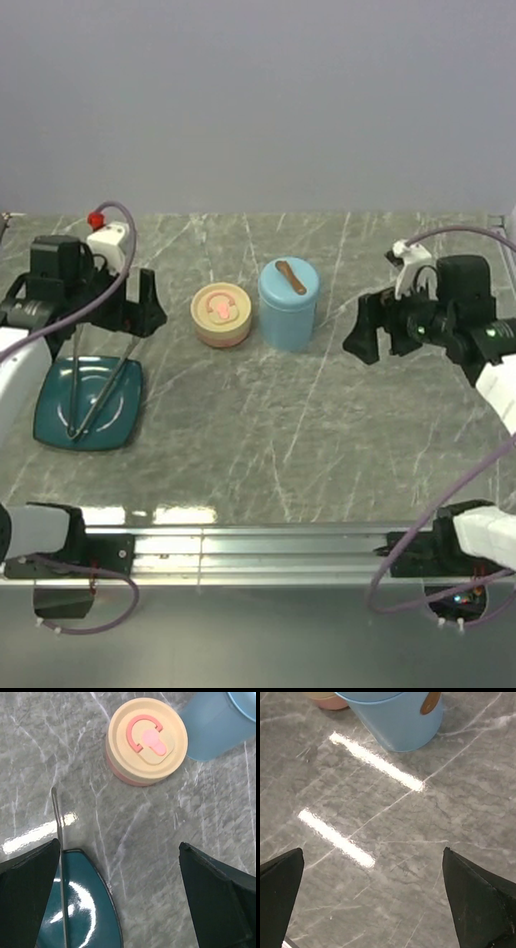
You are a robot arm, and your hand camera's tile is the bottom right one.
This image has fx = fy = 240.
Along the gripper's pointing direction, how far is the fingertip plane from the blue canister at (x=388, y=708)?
142 mm in the pointing direction.
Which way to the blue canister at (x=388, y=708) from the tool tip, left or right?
It's right for the blue canister at (x=388, y=708).
